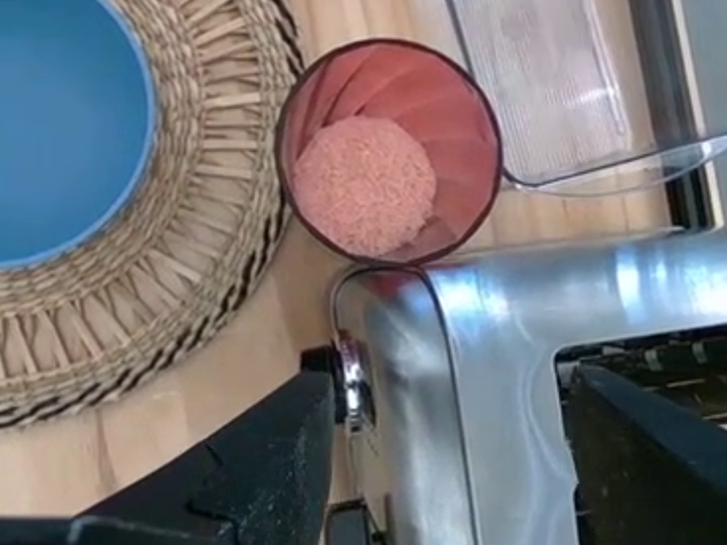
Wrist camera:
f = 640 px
### What's the distance to point [113, 301] from the camera position, in inches? Digits only.
15

### From point [66, 474], how far is point [113, 301], in inches? Digits only.
4

### please estimate depth for point [109, 115]
Answer in inches. Digits only.
14

### Point [473, 147] is less than 5 inches from camera, true? Reply YES or NO.
NO

### What is the distance between the camera and point [498, 198], in inches? Digits only.
17

### Which one's nearer, point [546, 510] or point [0, 10]?
point [546, 510]

